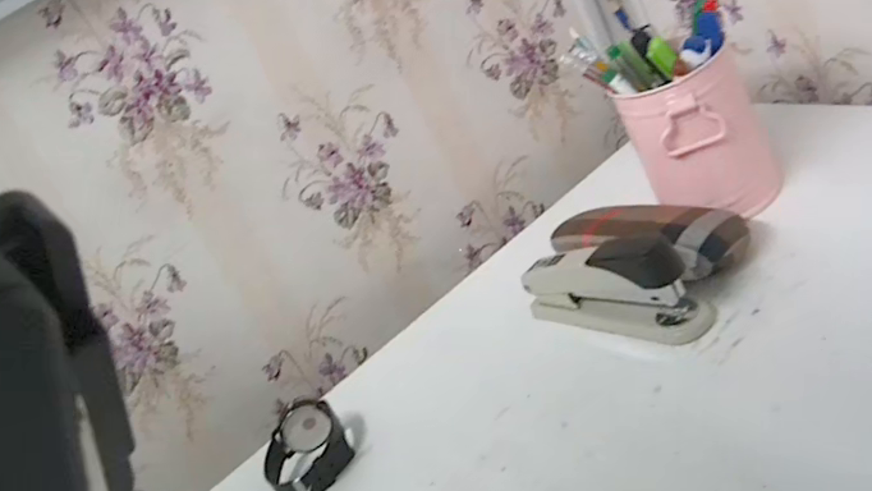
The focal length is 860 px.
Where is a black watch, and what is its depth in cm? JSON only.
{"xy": [312, 450], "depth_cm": 61.9}
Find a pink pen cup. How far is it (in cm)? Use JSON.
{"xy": [696, 131], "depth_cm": 60.2}
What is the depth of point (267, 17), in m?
0.754
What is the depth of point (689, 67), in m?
0.596
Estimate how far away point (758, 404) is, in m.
0.470
